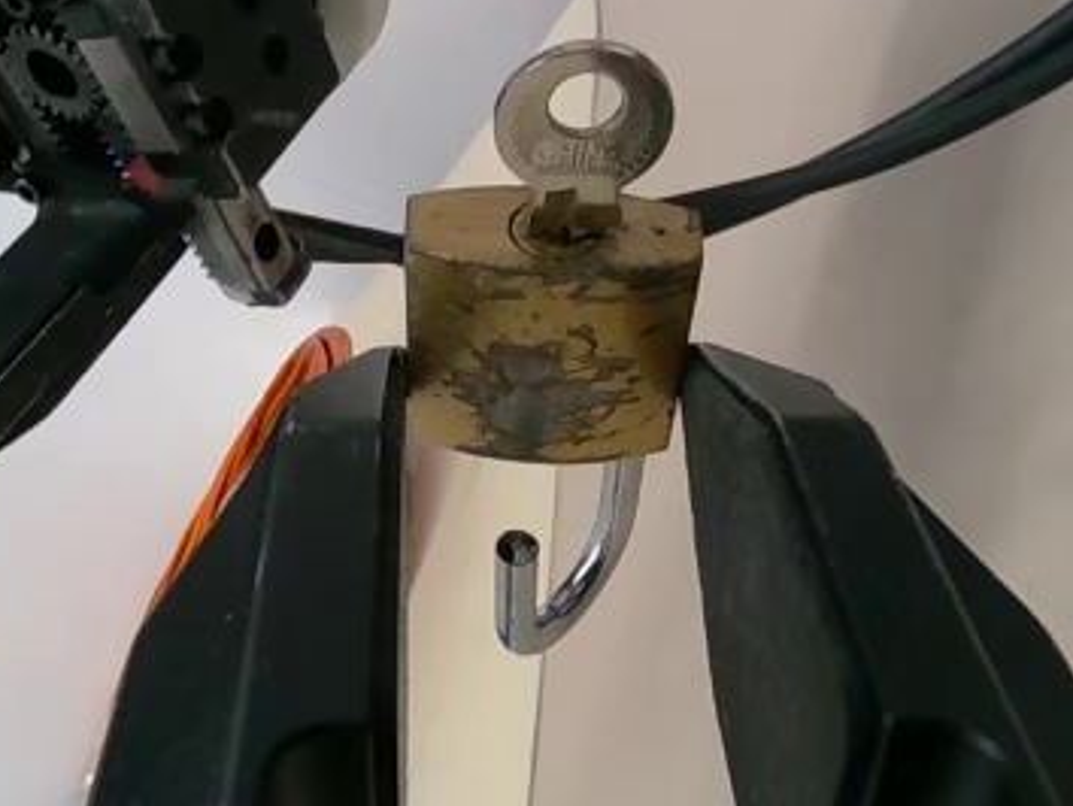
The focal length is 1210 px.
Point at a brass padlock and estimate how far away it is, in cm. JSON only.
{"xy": [550, 292], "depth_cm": 9.9}
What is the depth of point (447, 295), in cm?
10.3
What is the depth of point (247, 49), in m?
0.165
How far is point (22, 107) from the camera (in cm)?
17.2
